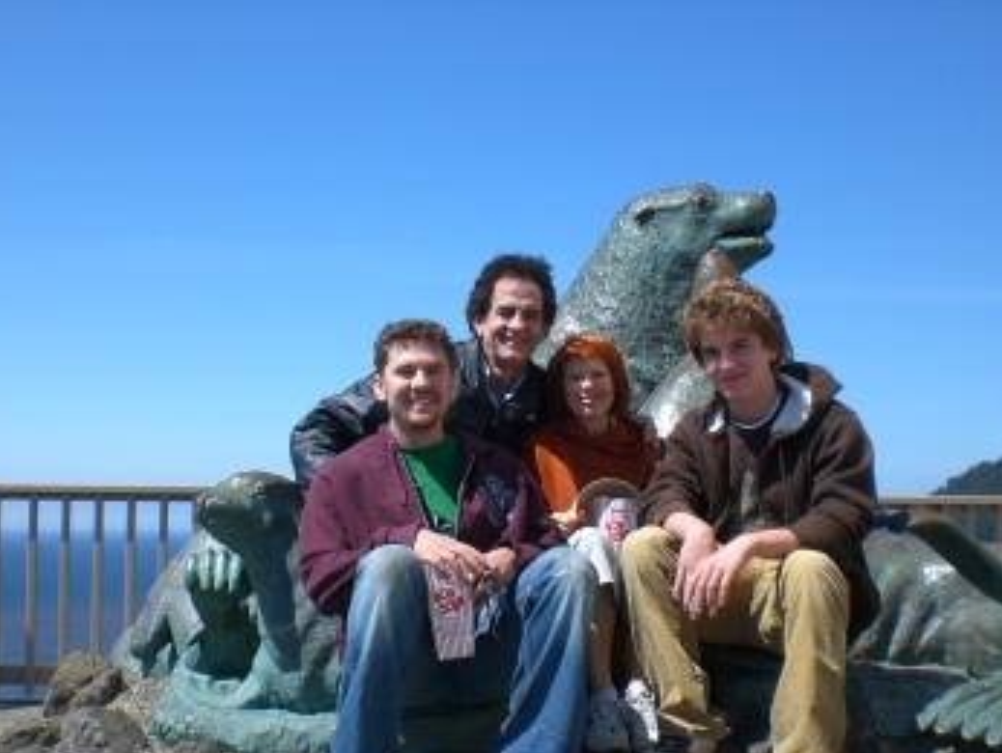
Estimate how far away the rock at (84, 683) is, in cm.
463.3
